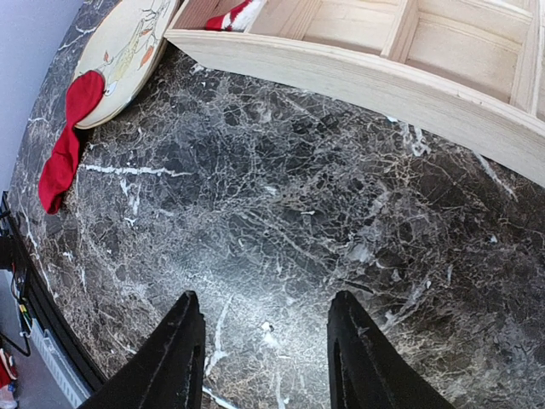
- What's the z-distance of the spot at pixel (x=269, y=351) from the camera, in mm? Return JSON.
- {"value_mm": 174}
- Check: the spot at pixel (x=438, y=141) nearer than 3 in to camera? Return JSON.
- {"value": false}
